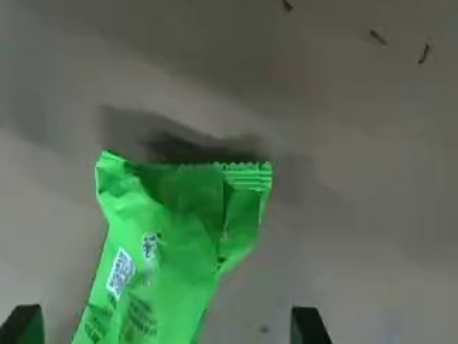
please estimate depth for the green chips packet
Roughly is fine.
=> 17 cm
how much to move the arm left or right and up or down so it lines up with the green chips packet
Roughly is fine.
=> 0 cm to the right; 2 cm up
